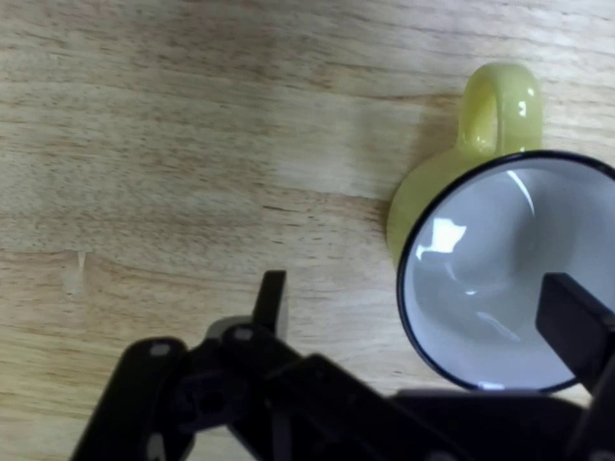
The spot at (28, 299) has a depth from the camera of 28 cm.
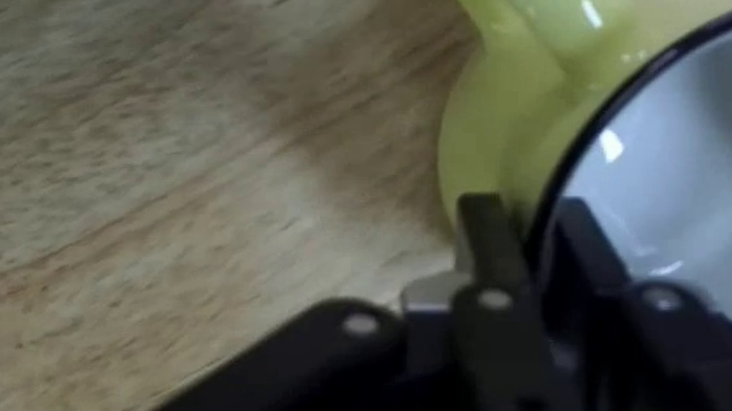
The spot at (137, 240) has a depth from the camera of 23 cm.
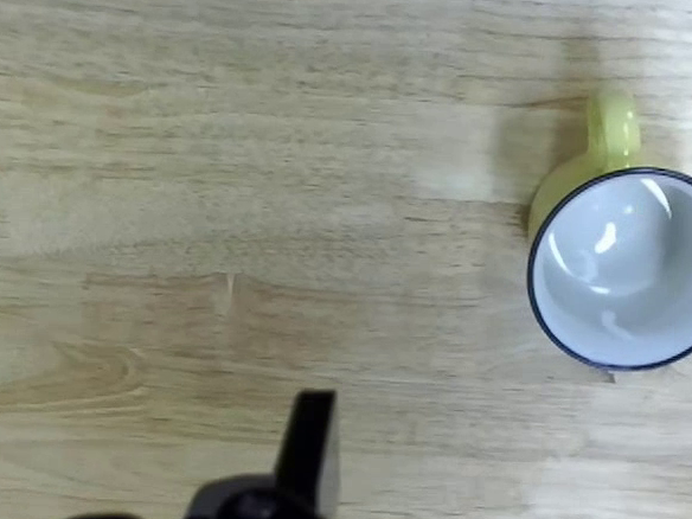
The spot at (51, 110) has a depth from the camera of 48 cm.
